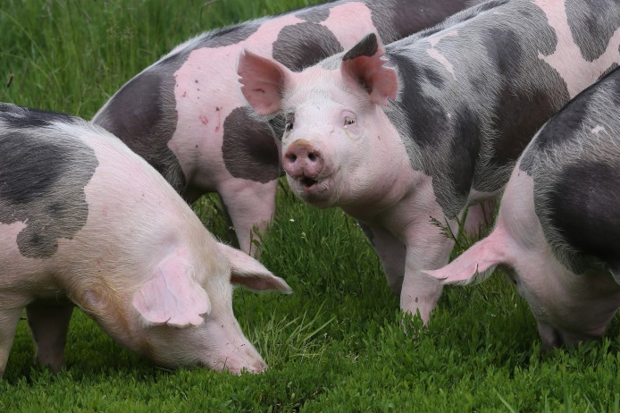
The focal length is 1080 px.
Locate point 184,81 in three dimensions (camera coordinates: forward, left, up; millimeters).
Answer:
(5741, 663, 659)

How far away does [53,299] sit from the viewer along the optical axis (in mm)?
4515

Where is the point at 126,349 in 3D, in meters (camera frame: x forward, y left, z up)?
(4.74, 0.79, -0.62)

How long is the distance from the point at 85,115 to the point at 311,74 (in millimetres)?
3108

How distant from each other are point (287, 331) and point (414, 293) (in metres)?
0.62

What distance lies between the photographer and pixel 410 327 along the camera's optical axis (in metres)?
4.64

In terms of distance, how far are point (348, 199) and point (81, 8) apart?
4.36 m

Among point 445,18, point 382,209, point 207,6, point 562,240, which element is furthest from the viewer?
point 207,6

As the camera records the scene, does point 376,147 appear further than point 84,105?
No

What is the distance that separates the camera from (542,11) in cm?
545

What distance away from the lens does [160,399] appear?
4.18 m

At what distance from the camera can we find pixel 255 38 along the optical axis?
594 cm

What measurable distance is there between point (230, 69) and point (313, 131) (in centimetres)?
165

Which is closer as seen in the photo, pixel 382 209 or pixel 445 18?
pixel 382 209

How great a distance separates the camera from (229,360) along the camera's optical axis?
442cm

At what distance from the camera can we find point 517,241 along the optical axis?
165 inches

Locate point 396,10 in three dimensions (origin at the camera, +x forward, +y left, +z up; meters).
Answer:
(6.15, -0.49, 1.12)

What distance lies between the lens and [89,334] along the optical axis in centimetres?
518

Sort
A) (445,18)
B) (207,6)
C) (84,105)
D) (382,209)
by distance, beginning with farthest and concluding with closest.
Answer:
(207,6), (84,105), (445,18), (382,209)

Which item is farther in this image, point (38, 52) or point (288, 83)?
point (38, 52)

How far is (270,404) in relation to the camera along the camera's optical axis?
13.7ft

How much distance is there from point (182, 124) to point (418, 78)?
1.39m

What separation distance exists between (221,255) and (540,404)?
149cm
